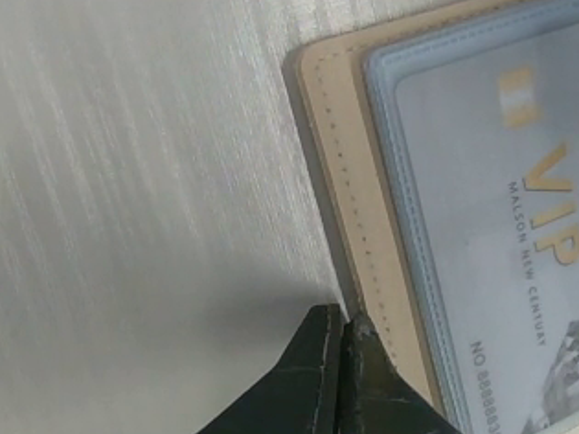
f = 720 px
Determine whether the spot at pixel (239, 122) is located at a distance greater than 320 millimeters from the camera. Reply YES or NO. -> NO
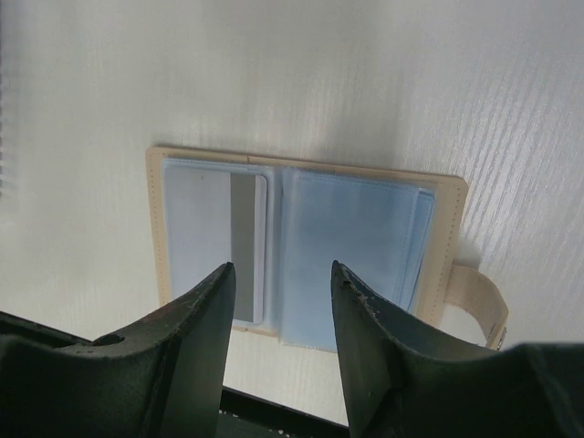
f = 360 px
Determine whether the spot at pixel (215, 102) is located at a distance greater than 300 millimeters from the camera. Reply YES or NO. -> NO
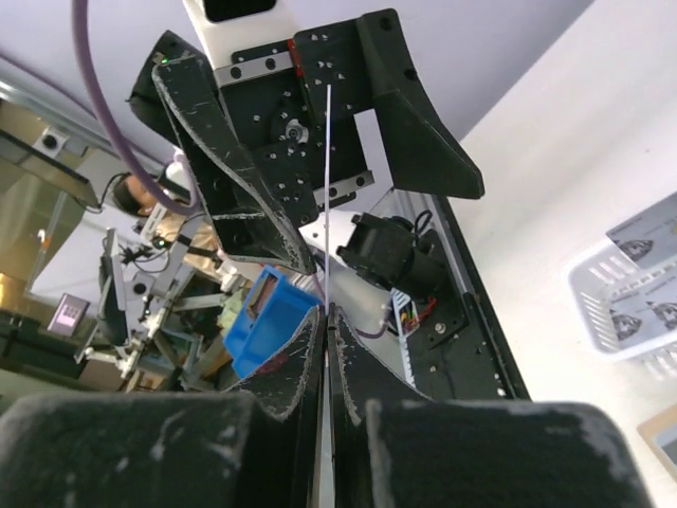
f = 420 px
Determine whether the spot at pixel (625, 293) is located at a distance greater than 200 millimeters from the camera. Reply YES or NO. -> YES
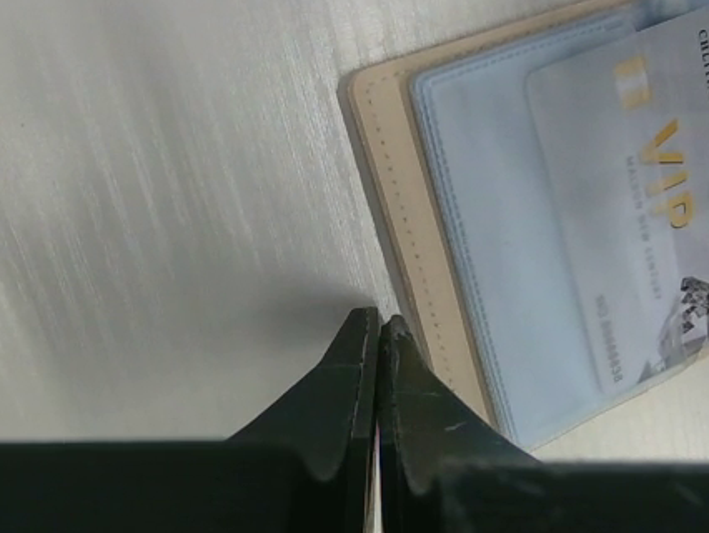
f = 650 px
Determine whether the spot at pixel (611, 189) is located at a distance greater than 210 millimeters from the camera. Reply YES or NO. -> NO
